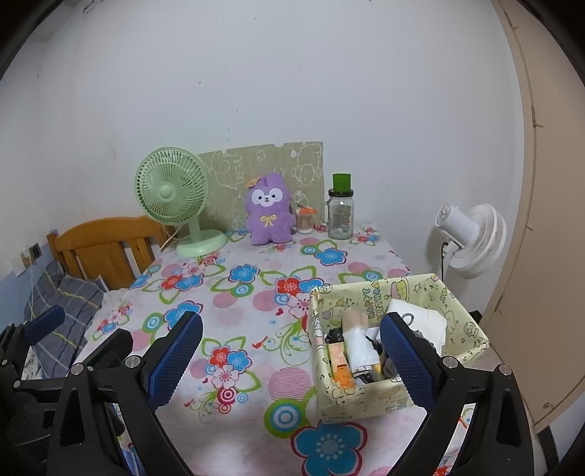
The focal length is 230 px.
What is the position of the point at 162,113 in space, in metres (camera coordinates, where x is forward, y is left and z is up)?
(0.583, 0.448, 0.478)

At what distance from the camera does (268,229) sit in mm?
635

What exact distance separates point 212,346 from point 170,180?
1.316ft

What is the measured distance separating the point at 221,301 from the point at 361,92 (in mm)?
738

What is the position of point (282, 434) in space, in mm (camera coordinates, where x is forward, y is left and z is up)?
(197, 10, -212)

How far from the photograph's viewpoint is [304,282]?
47.6 centimetres

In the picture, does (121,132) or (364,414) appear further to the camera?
(121,132)

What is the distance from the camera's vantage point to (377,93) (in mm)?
577

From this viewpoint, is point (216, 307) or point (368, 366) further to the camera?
point (216, 307)

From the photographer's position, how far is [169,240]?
751 millimetres

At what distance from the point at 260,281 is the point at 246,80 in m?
0.618

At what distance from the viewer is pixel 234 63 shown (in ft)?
1.724

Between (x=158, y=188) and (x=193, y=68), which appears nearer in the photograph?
(x=158, y=188)

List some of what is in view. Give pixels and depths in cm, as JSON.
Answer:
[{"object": "yellow box", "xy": [366, 401], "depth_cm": 16.3}, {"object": "purple plush toy", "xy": [270, 209], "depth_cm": 63.5}]

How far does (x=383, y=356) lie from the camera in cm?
22.3

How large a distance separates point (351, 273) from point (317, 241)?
0.610ft

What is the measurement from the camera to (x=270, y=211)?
0.635 metres

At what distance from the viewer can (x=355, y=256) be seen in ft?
1.830
